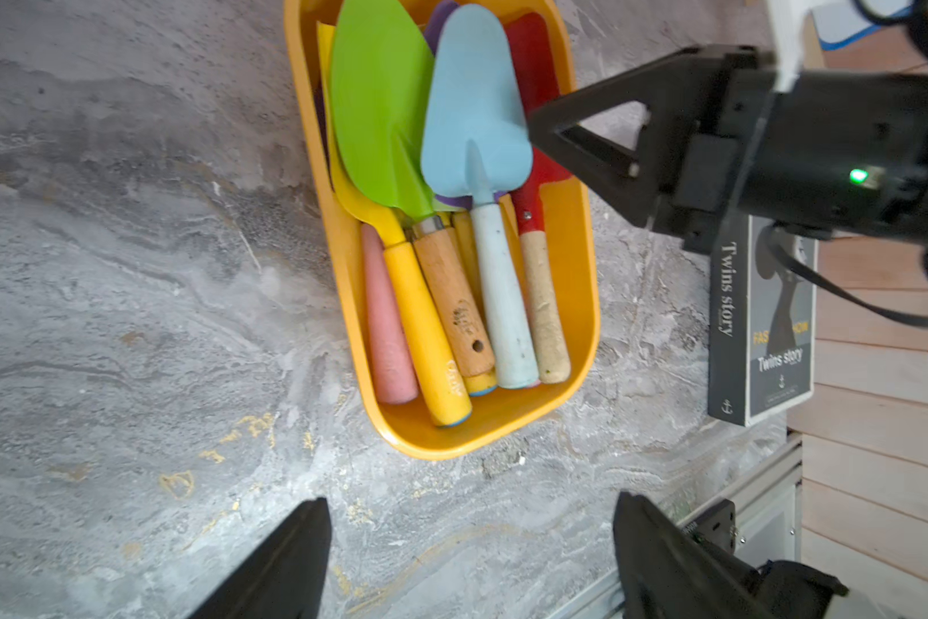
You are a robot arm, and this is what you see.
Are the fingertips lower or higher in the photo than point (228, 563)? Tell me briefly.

The fingertips are higher in the photo.

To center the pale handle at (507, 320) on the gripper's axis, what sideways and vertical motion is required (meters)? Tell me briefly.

Move 0.020 meters right and 0.026 meters down.

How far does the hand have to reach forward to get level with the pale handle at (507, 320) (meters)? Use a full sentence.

Moving straight along its axis, the tool tip reaches the level of the pale handle at (507, 320) after 0.130 meters.

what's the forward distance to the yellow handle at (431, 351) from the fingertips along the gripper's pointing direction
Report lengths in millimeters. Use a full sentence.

Only counting the approach direction, the yellow handle at (431, 351) is forward of the fingertip plane by 115 millimeters.

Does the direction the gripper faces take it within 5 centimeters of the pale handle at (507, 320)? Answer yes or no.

yes

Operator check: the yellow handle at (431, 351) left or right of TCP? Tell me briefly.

The yellow handle at (431, 351) lies to the gripper's left.

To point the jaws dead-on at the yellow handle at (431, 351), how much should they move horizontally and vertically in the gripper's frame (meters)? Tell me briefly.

Move the gripper 0.023 meters left and 0.035 meters down.

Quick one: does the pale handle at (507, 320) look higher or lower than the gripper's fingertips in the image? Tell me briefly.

The pale handle at (507, 320) is higher in the image.

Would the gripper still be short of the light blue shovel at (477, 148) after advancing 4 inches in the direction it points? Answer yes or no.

yes

